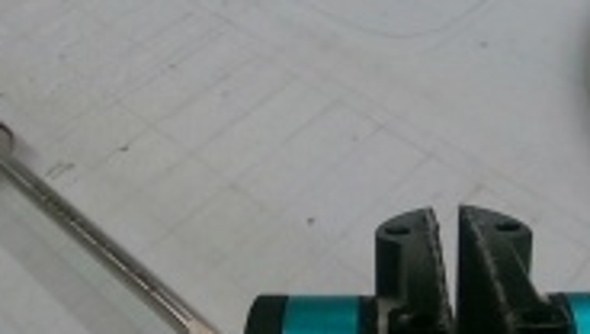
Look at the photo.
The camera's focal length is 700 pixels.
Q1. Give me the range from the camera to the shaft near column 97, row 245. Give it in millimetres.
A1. 198 millimetres

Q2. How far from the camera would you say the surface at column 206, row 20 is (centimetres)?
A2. 28 centimetres

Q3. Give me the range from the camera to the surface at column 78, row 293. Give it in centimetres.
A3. 20 centimetres

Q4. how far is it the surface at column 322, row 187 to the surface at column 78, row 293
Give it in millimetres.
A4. 75 millimetres

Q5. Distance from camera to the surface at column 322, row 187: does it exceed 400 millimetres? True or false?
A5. false

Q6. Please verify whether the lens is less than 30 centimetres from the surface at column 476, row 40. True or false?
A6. true

